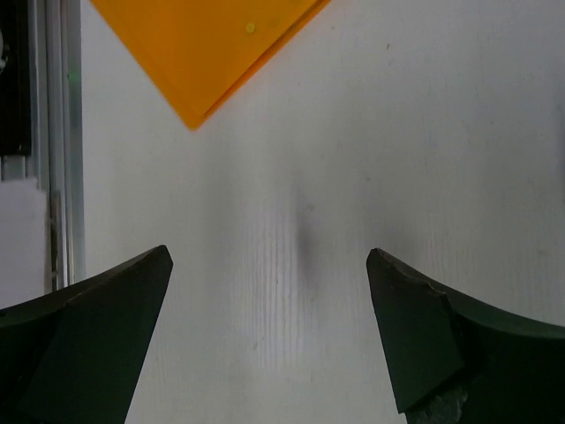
How far away from the viewer does point 516,317 sit, in centimetres? Answer: 7.8 centimeters.
I need to know which of point 199,52 and point 388,222 is farther from the camera. Answer: Point 199,52.
Estimate how far from the lens point 302,324 is. Measure in centimetres. Answer: 25.1 centimeters.
How far from the camera would you say point 345,77 is, in centimetres? Answer: 24.6 centimeters.
how far away is point 267,263 from the camera in this shot
Measure in centimetres. Answer: 25.9 centimeters.
Find the depth of point 162,34. Measure in centimetres. Answer: 28.3 centimeters.
Calculate the distance from point 345,77 to point 162,34. Measure in centimetres. Answer: 15.7 centimeters.
